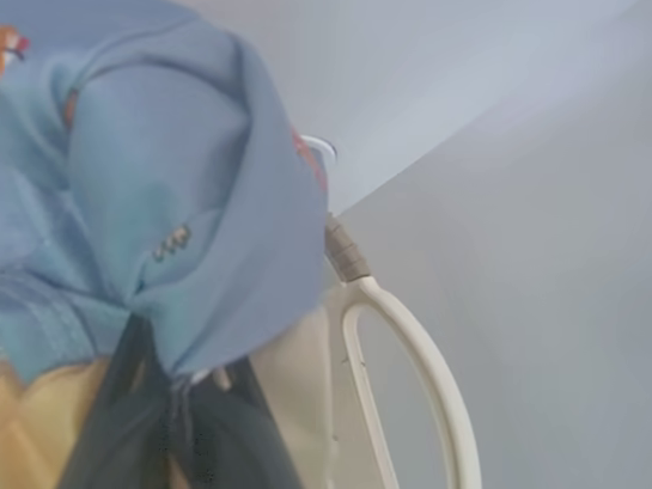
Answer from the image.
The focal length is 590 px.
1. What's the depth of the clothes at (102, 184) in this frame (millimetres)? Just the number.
80
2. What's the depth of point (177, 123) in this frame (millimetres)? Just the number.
83
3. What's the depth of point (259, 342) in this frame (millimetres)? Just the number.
84
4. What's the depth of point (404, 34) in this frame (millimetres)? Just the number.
212
